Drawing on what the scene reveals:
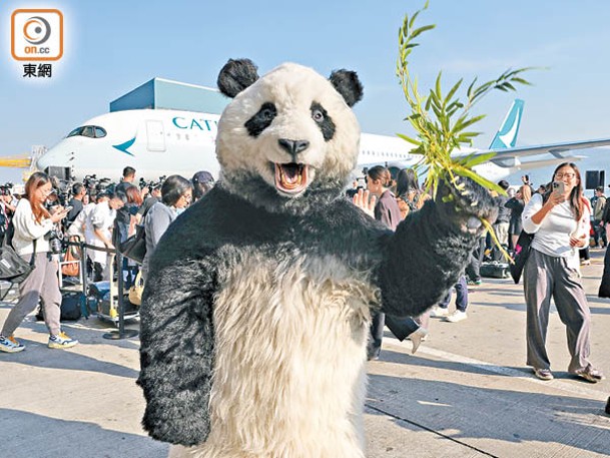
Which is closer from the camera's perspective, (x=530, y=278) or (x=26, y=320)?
(x=530, y=278)

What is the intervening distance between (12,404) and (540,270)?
4127 mm

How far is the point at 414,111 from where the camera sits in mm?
1207

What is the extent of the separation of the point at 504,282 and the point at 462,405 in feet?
18.2

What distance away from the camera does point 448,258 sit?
4.53 feet

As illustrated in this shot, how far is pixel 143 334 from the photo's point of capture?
1.50 m

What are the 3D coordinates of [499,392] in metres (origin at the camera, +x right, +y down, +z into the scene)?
(1.48, 1.24, 3.87)

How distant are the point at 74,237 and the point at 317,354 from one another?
7134mm

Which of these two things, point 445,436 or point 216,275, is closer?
point 216,275

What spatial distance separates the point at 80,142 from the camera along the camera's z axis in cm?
1411

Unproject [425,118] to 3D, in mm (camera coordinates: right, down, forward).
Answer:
(283, -259, 1195)

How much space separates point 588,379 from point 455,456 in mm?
1827

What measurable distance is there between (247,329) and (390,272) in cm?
46

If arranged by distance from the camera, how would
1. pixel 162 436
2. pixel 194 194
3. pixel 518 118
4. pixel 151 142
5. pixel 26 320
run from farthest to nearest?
pixel 518 118
pixel 151 142
pixel 26 320
pixel 194 194
pixel 162 436

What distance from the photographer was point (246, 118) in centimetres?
157

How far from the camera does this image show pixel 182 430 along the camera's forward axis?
144 cm

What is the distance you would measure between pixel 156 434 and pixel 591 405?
3339 mm

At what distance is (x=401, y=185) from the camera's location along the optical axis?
18.6ft

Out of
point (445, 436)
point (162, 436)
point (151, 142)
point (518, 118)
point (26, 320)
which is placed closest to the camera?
point (162, 436)

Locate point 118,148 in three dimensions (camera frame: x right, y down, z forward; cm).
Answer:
(-525, -226, 1434)

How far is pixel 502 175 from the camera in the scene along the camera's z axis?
31.3 m

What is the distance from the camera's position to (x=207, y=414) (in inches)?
59.4

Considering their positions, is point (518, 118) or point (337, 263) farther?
point (518, 118)
